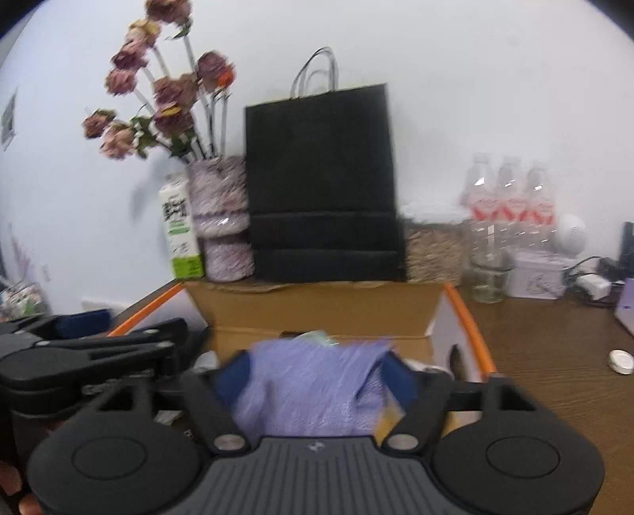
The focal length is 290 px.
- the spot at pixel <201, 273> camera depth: 0.61m
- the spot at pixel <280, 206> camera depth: 0.48m
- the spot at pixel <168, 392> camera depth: 0.07m
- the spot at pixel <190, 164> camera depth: 0.48m
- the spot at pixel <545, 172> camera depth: 0.40m
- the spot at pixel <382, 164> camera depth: 0.40m
